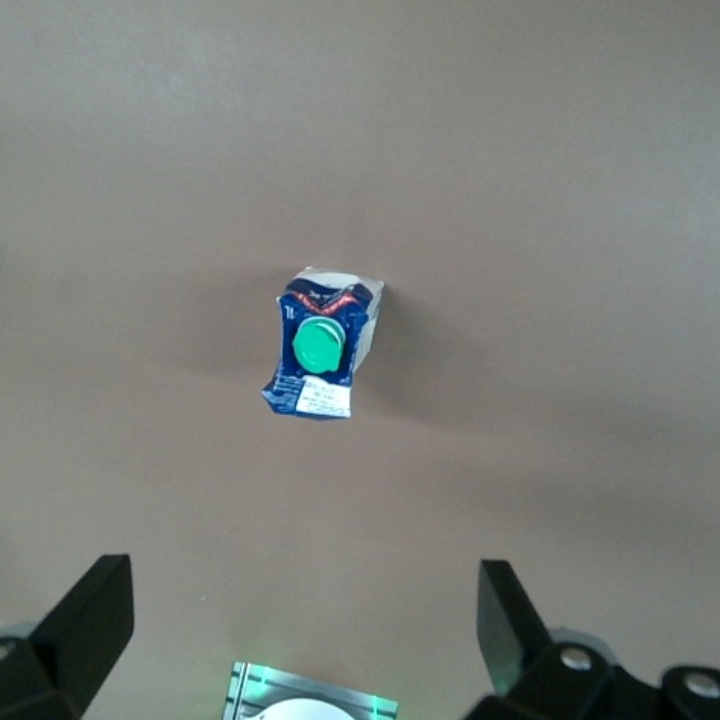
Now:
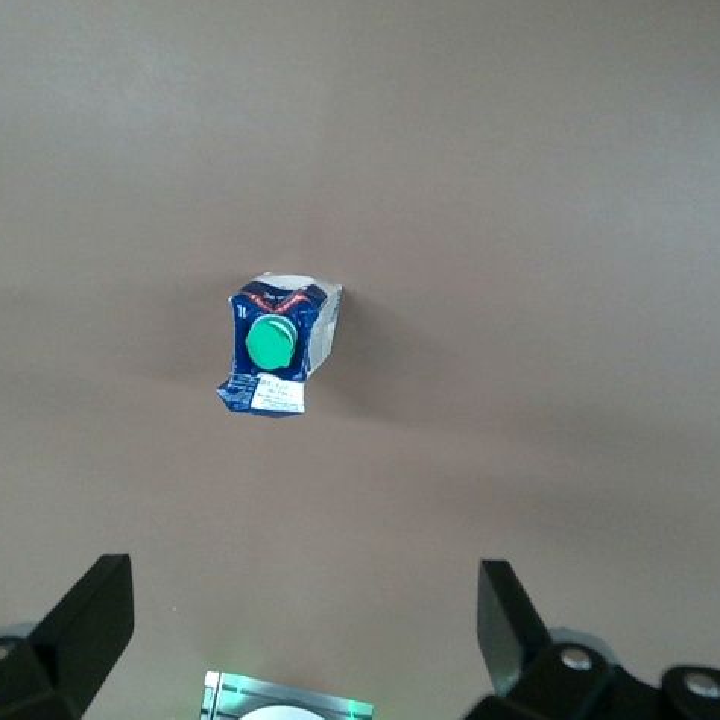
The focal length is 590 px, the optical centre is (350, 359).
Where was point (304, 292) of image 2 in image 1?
[351, 292]
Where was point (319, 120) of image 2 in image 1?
[368, 112]
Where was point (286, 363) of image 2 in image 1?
[334, 367]
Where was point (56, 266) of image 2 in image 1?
[97, 254]
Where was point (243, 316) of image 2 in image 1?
[291, 317]
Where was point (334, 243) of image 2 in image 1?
[378, 239]
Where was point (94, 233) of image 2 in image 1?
[135, 222]
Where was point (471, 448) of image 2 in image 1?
[510, 452]
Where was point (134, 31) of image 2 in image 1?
[181, 16]
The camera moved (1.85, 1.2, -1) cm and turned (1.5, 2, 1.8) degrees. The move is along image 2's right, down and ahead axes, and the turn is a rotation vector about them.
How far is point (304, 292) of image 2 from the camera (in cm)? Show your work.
Match in image 1: (351, 292)
Lens distortion: small
With the camera's turn undone = (351, 292) rotated by (-1.5, -2, -1.8) degrees = (329, 308)
Shift in x = 329 − 304 = 25 px
Pixels from centre = 329 − 350 = -21 px
Depth = (focal length × move right − pixels from centre × move ahead) / shift = (590 × 1.85 − (-21) × (-1)) / 25 = (1091.5 − 21) / 25 = 1070.5 / 25 = 42.8 cm
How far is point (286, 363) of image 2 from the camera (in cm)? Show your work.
Match in image 1: (334, 367)
Lens distortion: small
With the camera's turn undone = (334, 367) rotated by (-1.5, -2, -1.8) degrees = (314, 383)
Shift in x = 314 − 286 = 28 px
Pixels from centre = 314 − 350 = -36 px
Depth = (focal length × move right − pixels from centre × move ahead) / shift = (590 × 1.85 − (-36) × (-1)) / 28 = (1091.5 − 36) / 28 = 1055.5 / 28 = 37.7 cm
